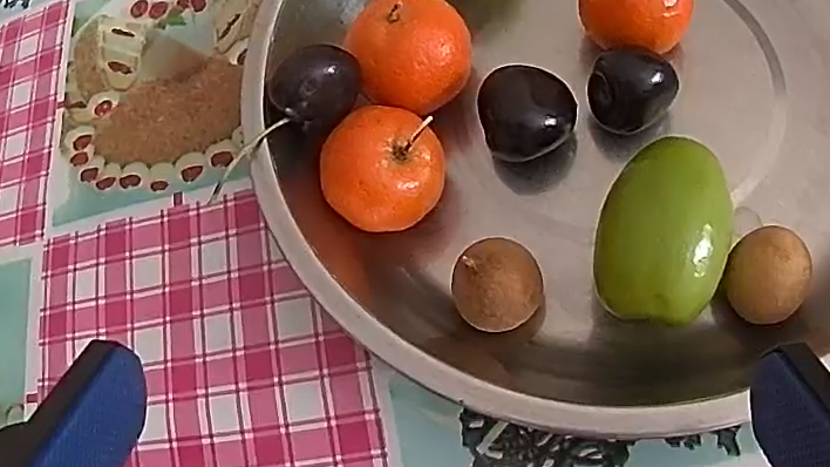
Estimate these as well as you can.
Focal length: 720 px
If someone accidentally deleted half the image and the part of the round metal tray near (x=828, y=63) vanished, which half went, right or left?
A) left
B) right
B)
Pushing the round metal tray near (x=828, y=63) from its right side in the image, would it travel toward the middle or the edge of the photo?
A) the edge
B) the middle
B)
